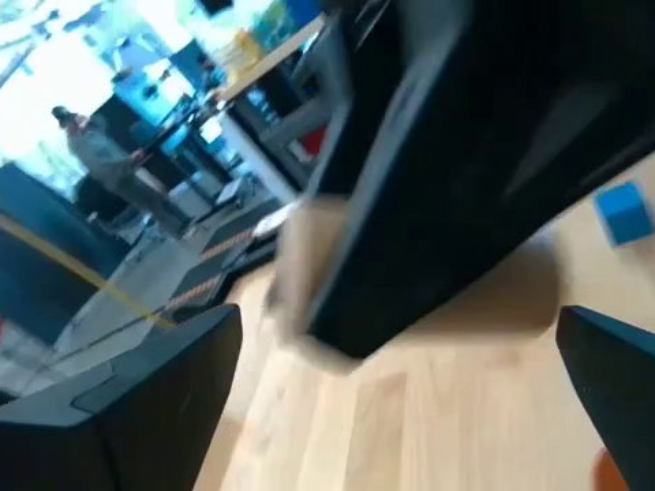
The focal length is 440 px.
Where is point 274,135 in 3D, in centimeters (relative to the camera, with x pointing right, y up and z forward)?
(-28.2, 60.2, 246.6)

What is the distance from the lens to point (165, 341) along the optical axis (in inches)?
3.29

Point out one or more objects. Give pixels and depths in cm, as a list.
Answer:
- blue block [624, 216]: 29.6 cm

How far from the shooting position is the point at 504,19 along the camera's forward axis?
0.216ft

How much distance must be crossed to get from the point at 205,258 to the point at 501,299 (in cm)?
404.2

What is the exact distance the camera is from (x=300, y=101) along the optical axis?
2762 millimetres

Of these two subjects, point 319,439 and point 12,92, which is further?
point 12,92

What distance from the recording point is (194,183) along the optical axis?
4901mm

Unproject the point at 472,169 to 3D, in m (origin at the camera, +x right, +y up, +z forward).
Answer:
(0.025, 0.013, 0.073)

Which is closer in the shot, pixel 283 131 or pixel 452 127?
pixel 452 127

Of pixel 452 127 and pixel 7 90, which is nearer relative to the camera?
pixel 452 127

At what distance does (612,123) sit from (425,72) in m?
0.04

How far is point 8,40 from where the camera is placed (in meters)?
4.42

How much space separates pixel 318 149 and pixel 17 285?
11.602 ft

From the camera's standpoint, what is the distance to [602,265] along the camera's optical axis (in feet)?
1.00

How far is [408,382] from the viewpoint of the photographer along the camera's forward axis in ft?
1.14

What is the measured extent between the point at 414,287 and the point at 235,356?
47 mm

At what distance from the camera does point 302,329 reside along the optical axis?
8.3 cm
